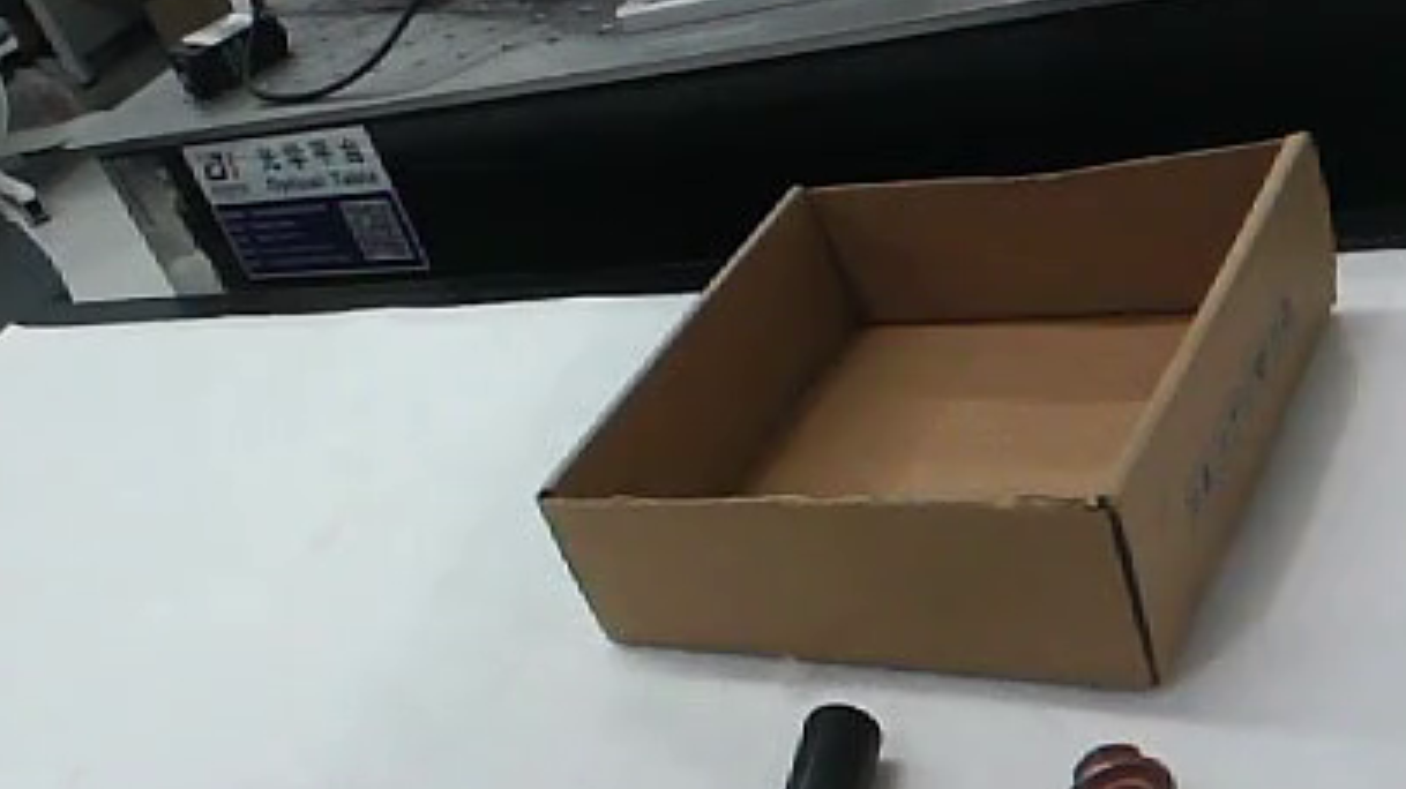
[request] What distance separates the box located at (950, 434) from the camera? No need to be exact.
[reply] 46 cm.
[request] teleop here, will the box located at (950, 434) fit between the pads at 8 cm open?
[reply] No.
